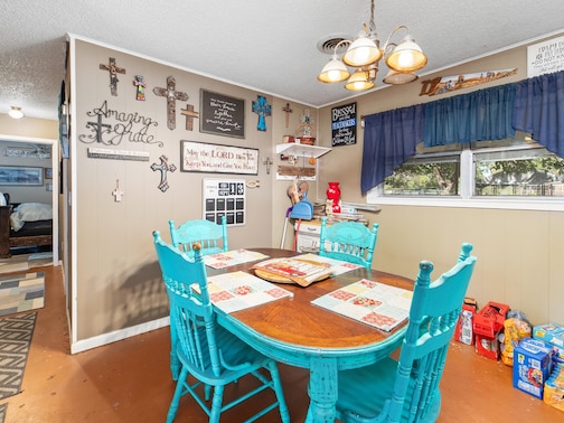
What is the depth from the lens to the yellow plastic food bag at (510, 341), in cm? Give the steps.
Edge pixels: (515, 318), (511, 366)
Real span across the view ≈ 35.1 cm
Span in the image = sqrt((515 - 511)^2 + (366 - 318)^2) = 48 px
Focal length ≈ 290 px
Distance from the camera = focal length * real span / span in the image = 290 * 35.1 / 48 = 212.1 cm
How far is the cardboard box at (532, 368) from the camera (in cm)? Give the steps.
Edge pixels: (533, 338), (533, 396)
Real span across the view ≈ 36.5 cm
Span in the image = 396 - 338 = 58 px
Distance from the camera = focal length * real span / span in the image = 290 * 36.5 / 58 = 182.5 cm
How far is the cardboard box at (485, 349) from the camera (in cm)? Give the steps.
Edge pixels: (494, 336), (494, 360)
Real span across the view ≈ 18.3 cm
Span in the image = 360 - 336 = 24 px
Distance from the camera = focal length * real span / span in the image = 290 * 18.3 / 24 = 221.1 cm
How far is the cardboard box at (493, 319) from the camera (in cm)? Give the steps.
Edge pixels: (472, 317), (506, 317)
Real span across the view ≈ 25.9 cm
Span in the image = 506 - 472 = 34 px
Distance from the camera = focal length * real span / span in the image = 290 * 25.9 / 34 = 220.9 cm
